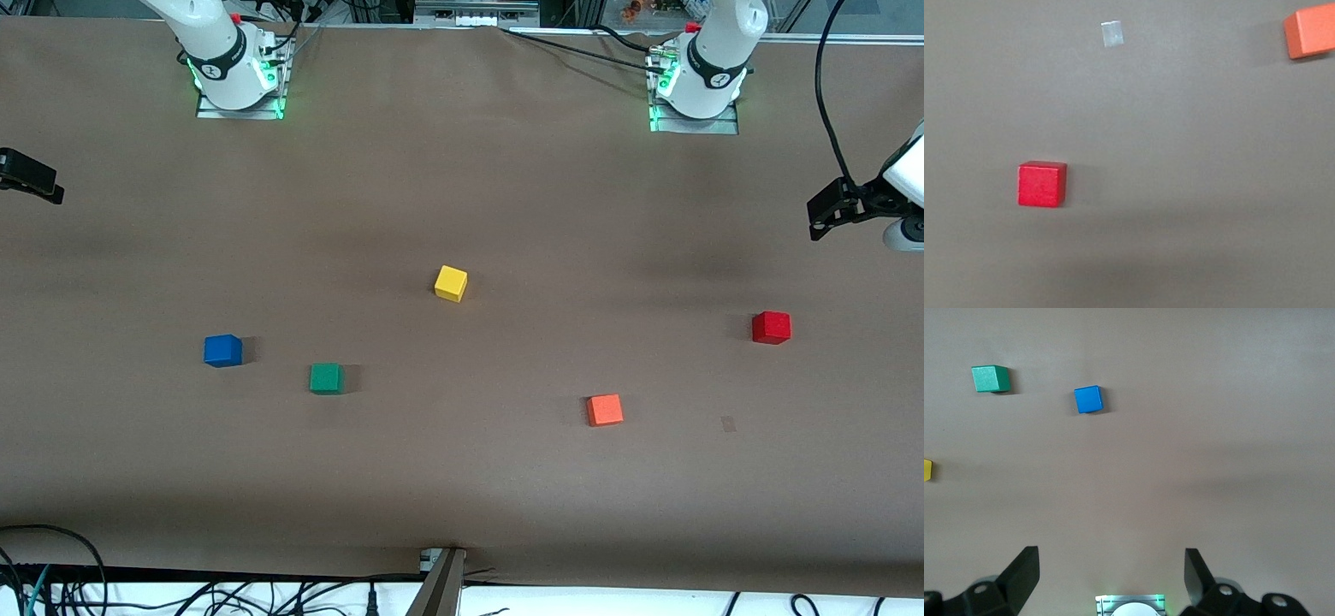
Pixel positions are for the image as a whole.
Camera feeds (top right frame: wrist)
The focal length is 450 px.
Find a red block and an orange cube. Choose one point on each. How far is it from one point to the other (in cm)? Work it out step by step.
Red block: at (1041, 183), depth ≈ 53.0 cm
Orange cube: at (1315, 30), depth ≈ 50.7 cm
Difference in the image plane ≈ 35.9 cm
Depth difference = 53.0 − 50.7 = 2.3 cm
Total distance = √(difference in the image plane² + depth difference²) = √(35.9² + 2.3²) = 36.0 cm
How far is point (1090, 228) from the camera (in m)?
0.58
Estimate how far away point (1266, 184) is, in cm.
56.4
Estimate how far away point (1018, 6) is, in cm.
56.5
